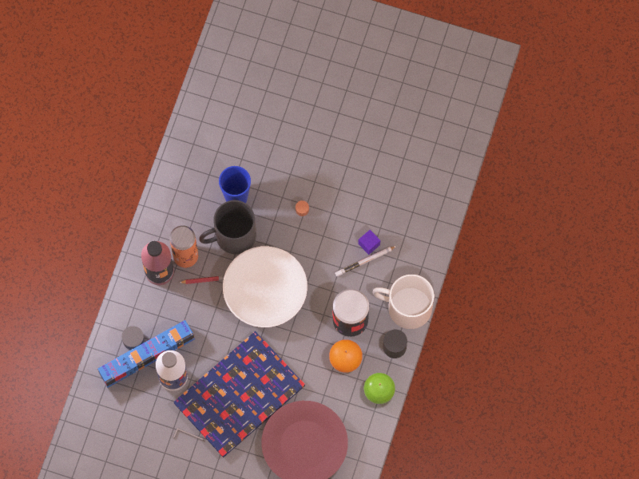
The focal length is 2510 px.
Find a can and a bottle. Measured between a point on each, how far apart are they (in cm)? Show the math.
Can: at (184, 246), depth ≈ 513.0 cm
Bottle: at (171, 370), depth ≈ 506.4 cm
Difference in the image plane ≈ 25.2 cm
Depth difference = 513.0 - 506.4 = 6.6 cm
Distance = √(difference in the image plane² + depth difference²) = √(25.2² + 6.6²) = 26.0 cm
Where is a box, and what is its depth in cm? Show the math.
Pixel: (145, 354)
Edges: (102, 378), (190, 329)
Size in the image = √((190 - 102)² + (378 - 329)²) = 101 px
Physical size ≈ 20.6 cm
Depth = focal length · physical size / size in the image = 2510 · 20.6 / 101 = 511.9 cm
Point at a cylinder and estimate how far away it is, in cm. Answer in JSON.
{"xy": [132, 337], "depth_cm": 518.3}
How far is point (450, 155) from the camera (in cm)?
533.0
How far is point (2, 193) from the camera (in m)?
5.94
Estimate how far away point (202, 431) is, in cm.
513.7
